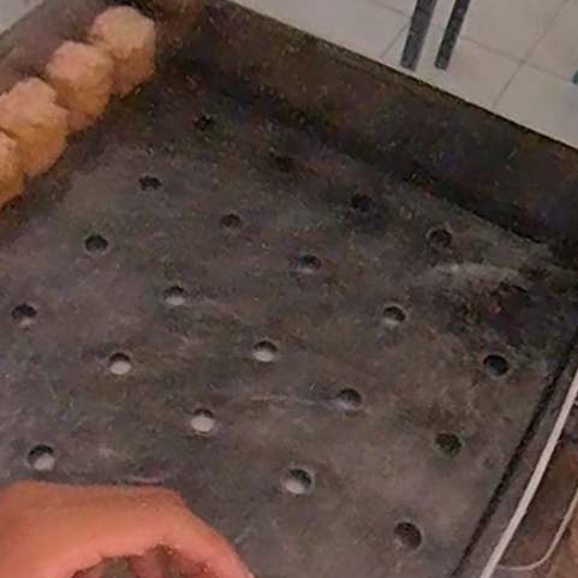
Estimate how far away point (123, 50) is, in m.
0.51
